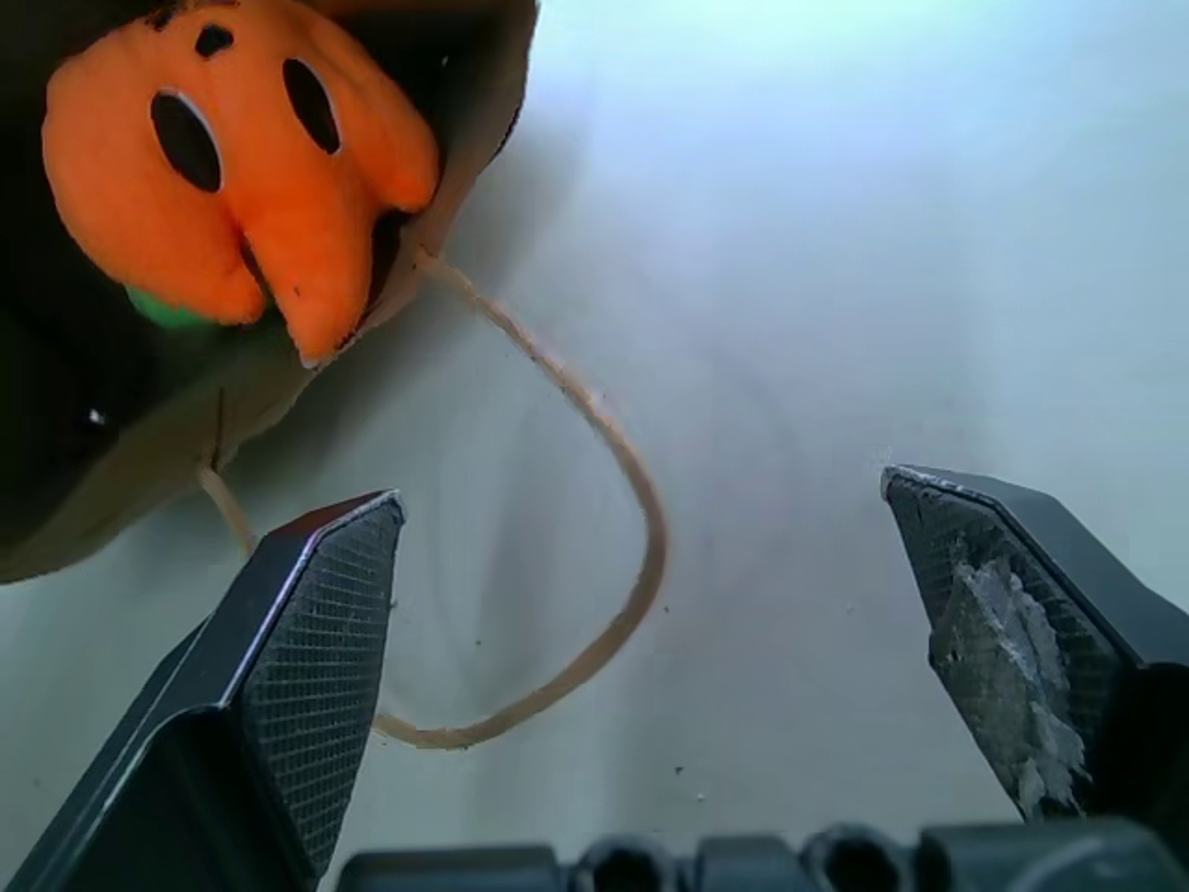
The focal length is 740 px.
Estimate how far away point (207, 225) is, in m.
0.150
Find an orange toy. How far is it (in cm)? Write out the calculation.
Location: (242, 158)
Opposite edges: (67, 59), (372, 236)
Span in pixels = √((372 − 67)² + (236 − 59)²) = 353 px
Real span ≈ 7.0 cm
Depth = focal length × real span ÷ span in pixels = 740 × 7.0 ÷ 353 = 14.7 cm
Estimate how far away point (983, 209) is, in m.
0.145
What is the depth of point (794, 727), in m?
0.114
